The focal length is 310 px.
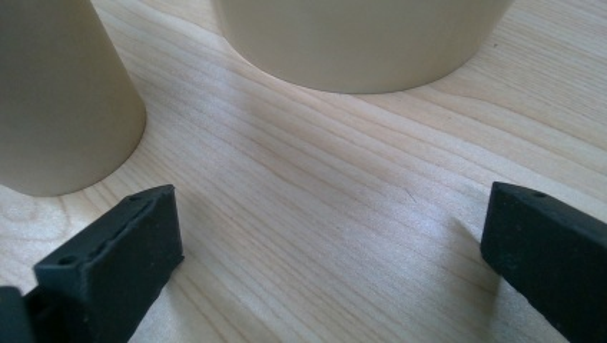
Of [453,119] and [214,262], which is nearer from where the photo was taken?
[214,262]

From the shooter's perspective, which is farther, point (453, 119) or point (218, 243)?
point (453, 119)

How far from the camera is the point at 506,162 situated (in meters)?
0.109

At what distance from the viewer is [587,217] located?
0.061 m

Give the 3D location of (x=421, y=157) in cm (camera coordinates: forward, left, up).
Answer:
(11.0, -4.2, 0.5)

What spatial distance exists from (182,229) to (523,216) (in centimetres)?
9.2

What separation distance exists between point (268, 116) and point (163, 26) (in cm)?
7.3

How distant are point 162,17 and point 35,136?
0.089 metres

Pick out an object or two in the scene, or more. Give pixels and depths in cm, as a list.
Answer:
- cup [57,107]: 8.3 cm

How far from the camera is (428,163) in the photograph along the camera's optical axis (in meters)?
0.109

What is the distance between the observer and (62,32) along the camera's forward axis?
76mm

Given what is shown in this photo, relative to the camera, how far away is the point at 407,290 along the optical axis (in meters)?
0.090

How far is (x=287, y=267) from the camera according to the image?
0.093m

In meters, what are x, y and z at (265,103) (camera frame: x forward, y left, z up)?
(0.121, 0.015, 0.026)

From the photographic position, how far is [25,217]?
0.100 meters

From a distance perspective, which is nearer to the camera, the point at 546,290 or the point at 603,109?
the point at 546,290

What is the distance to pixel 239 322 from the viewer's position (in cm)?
8.6

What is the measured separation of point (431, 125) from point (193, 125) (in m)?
0.089
